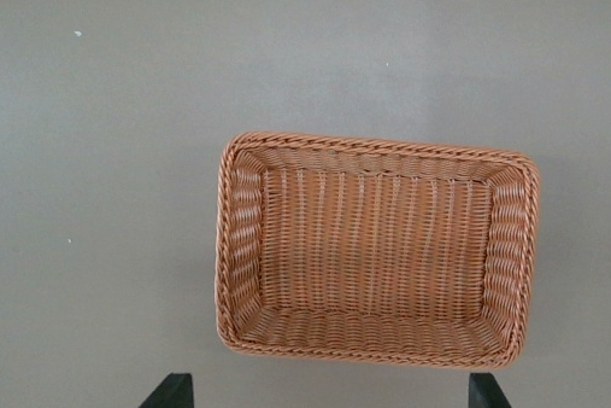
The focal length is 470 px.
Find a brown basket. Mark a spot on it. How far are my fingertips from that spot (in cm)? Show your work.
Where the fingertips would meet: pixel (332, 383), depth ≈ 16.4 cm
Brown basket: pixel (377, 250), depth ≈ 56.3 cm
Ahead = object depth − fingertip depth = 56.3 − 16.4 = 39.9 cm
Right of the fingertips ≈ 3.0 cm
Down from the fingertips ≈ -1.0 cm
Distance = √(ahead² + right² + down²) = √(39.9² + 3.0² + (-1.0)²) = 40.0 cm
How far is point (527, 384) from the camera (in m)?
0.585
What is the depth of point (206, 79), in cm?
54.4
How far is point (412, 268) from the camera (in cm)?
56.5
